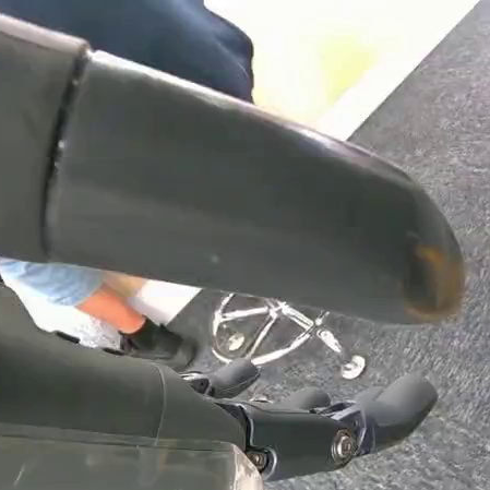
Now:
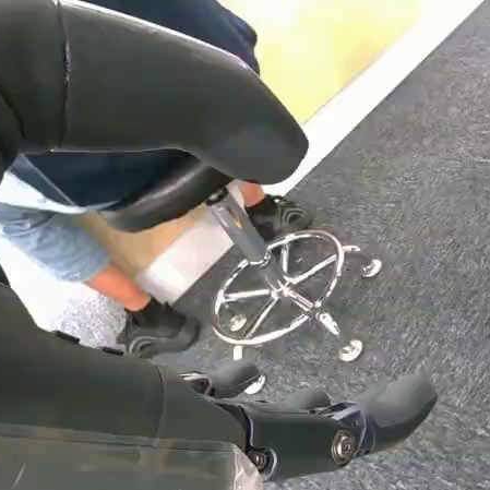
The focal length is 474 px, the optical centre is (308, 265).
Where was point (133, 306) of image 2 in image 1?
[128, 328]
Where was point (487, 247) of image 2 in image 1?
[486, 258]
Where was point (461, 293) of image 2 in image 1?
[462, 305]
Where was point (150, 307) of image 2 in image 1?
[145, 328]
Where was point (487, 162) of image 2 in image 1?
[481, 172]
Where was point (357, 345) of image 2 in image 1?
[359, 362]
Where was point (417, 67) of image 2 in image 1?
[406, 79]
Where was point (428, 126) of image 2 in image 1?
[419, 137]
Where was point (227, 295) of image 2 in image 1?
[224, 314]
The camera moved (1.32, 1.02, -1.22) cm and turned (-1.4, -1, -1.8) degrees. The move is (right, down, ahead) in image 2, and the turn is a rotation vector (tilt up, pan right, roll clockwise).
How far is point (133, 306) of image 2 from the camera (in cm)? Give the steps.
Same point in image 1: (128, 328)
Lens distortion: small
With the camera's turn undone = (128, 328) rotated by (1.4, 1, 1.8) degrees = (136, 310)
Disparity in y = 310 − 306 = 4 px, too small to triangulate
Estimated depth ≈ 117.0 cm
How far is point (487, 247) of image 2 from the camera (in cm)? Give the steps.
Same point in image 1: (486, 258)
Lens distortion: small
With the camera's turn undone = (486, 258) rotated by (1.4, 1, 1.8) degrees = (496, 252)
Disparity in x = 496 − 487 = 9 px, too small to triangulate
Estimated depth ≈ 93.6 cm
